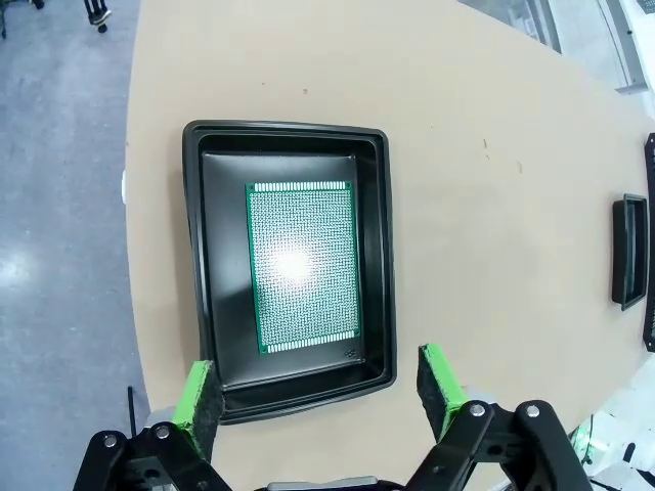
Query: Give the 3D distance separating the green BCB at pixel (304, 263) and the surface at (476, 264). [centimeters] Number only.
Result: 17.5
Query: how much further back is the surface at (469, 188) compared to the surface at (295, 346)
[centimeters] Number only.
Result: 6.5
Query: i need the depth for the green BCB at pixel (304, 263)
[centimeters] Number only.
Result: 26.5
